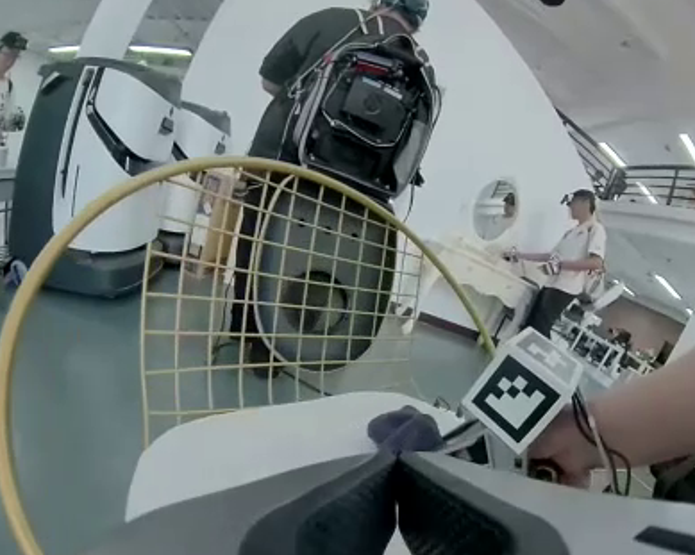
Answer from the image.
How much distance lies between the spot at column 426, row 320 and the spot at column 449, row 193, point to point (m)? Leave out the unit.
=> 1.15
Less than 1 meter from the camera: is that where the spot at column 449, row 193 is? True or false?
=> false
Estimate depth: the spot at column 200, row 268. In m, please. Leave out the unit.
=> 1.73
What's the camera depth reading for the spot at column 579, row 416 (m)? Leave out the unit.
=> 0.15
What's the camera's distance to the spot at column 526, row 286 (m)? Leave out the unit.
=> 1.96
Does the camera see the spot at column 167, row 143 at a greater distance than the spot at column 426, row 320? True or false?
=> false
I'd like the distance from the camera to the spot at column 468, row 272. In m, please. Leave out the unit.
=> 1.92
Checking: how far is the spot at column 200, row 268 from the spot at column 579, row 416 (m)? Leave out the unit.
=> 1.96
